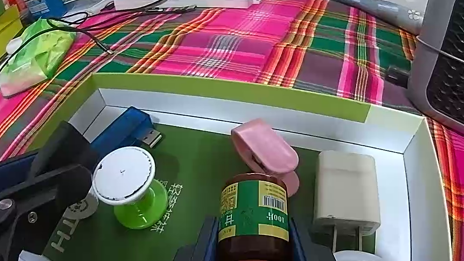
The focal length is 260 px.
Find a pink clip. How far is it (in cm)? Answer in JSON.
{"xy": [266, 152], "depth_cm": 13.2}
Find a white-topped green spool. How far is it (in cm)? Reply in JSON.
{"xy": [129, 186], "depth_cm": 11.1}
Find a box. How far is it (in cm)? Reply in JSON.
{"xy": [227, 92], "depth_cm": 15.9}
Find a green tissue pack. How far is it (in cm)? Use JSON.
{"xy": [39, 51], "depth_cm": 22.7}
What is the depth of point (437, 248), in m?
0.09
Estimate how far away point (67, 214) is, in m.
0.13
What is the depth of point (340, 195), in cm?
12.0
